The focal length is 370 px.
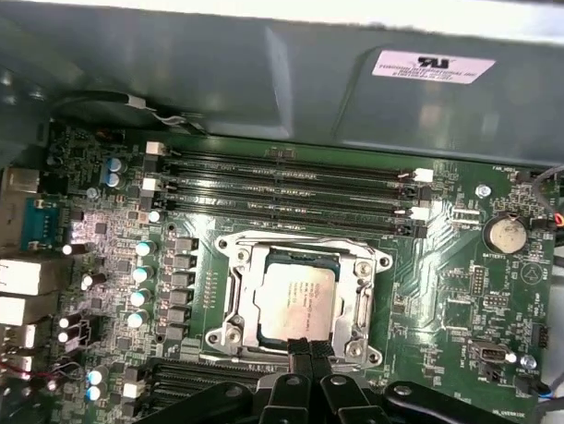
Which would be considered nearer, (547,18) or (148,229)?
(547,18)

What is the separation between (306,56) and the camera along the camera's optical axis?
106mm

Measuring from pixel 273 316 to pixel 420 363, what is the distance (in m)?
0.09

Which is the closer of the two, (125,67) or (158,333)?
(125,67)

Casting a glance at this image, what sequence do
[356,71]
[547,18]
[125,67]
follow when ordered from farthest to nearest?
[125,67] > [356,71] > [547,18]

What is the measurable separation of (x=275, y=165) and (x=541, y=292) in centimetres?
17.0

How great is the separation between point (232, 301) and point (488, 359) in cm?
14.5

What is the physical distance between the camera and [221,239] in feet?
0.70

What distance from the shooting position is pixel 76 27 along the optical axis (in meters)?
0.11

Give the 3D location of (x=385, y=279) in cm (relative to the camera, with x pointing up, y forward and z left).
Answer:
(-3.9, 21.0, -6.0)

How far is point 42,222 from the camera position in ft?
0.69

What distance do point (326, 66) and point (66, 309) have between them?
8.17 inches

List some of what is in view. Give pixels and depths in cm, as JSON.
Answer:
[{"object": "cpu", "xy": [294, 303], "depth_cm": 20.4}, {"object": "closed cover", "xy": [361, 307], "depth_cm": 20.5}]

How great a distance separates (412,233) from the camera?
208 millimetres

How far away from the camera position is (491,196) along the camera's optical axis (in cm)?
20.8

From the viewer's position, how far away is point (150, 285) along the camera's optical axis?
218 millimetres

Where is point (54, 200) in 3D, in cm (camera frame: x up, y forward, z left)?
(0.7, 22.1, 13.7)

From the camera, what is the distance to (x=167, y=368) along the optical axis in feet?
0.70
